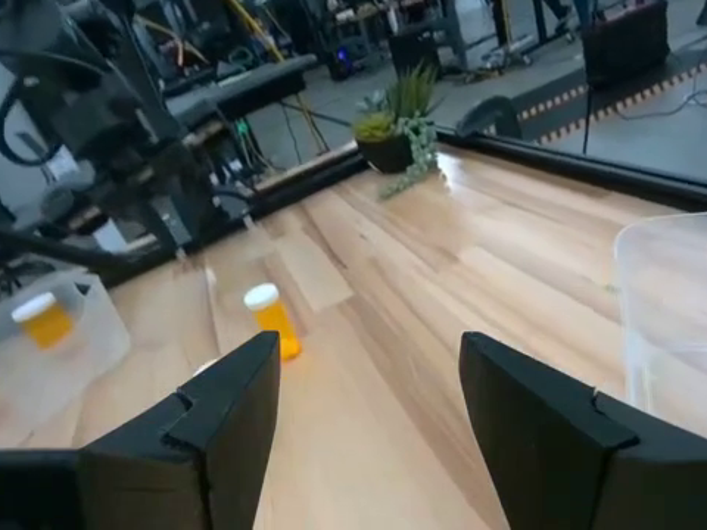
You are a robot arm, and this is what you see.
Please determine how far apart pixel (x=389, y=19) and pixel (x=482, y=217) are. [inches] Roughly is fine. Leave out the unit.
199
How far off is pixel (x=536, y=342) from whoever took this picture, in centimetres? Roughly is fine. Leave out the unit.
31
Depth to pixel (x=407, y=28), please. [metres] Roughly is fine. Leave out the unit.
4.87
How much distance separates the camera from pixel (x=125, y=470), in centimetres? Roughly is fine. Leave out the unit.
4
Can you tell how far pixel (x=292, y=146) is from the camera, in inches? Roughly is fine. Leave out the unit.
122
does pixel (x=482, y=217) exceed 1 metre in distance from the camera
no
